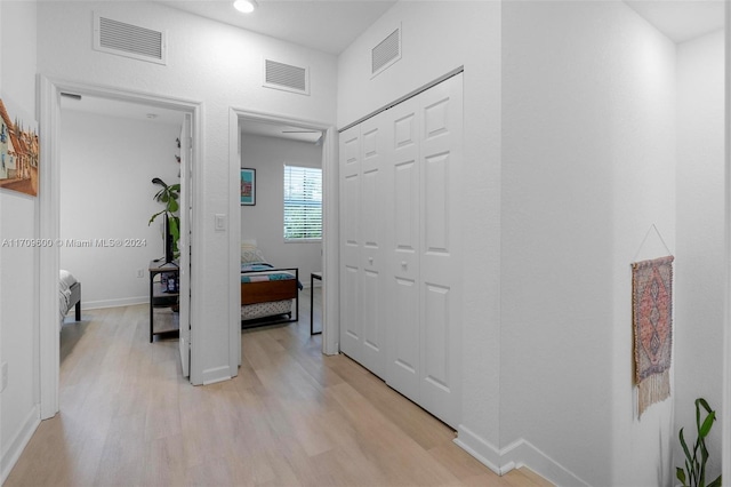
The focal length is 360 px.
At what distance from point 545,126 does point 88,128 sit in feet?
19.1

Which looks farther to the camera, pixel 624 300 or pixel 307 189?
pixel 307 189

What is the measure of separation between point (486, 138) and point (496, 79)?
277 mm

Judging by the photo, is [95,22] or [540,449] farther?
[95,22]

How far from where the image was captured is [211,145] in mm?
2664

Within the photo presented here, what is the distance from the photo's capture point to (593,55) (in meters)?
2.18

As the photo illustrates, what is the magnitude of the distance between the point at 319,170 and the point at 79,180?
3.73m

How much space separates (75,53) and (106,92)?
10.0 inches

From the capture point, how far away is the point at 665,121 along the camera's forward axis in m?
2.86

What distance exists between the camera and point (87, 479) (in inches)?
64.5

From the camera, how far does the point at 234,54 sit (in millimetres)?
2750

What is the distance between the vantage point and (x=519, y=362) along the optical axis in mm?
1819

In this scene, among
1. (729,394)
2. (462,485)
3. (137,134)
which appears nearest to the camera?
(729,394)

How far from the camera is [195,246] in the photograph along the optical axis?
2639 mm

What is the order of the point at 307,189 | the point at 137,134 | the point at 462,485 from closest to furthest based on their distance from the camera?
the point at 462,485 → the point at 137,134 → the point at 307,189

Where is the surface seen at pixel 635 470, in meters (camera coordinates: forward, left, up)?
(2.55, -1.92, -1.61)

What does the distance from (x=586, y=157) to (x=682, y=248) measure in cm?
164

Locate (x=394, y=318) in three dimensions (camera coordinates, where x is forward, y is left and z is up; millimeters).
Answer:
(2572, -209, -536)

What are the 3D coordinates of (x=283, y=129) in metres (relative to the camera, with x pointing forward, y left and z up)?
(5.87, 1.33, 1.86)

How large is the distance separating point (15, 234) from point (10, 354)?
1.96 ft

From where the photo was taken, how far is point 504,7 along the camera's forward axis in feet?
5.58

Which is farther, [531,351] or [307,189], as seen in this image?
[307,189]

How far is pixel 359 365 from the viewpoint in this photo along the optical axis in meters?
3.01
